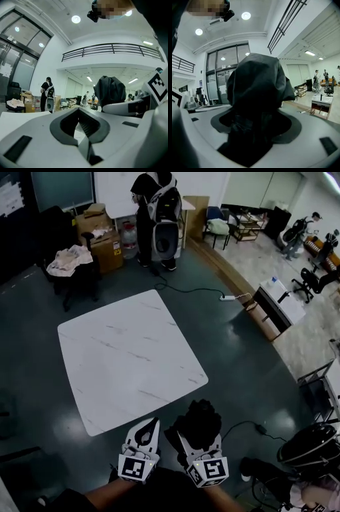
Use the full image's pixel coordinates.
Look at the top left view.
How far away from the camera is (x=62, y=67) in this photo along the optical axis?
2.602 m

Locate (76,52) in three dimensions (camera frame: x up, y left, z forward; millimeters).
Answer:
(1909, 450, 2650)

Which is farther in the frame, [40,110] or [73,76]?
[73,76]

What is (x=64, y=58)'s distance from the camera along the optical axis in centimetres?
299.0

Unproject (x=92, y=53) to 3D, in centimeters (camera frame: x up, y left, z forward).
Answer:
(153.3, -44.3, 225.5)

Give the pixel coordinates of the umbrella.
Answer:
(111, 90)

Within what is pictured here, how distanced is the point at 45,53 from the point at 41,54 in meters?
0.211

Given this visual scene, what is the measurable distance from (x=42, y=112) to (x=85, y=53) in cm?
295.5

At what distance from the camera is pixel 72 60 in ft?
7.935

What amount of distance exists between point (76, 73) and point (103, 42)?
281.0 centimetres

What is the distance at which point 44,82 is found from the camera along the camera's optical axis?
2163 mm

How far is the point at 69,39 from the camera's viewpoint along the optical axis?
282.3cm

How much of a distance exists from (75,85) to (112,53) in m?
4.294

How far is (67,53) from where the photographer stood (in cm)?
299.9

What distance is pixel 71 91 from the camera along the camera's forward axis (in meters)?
4.627

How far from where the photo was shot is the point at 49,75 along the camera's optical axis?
243.9 centimetres

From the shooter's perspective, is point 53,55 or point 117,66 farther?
point 53,55

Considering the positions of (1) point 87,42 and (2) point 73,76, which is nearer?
(1) point 87,42
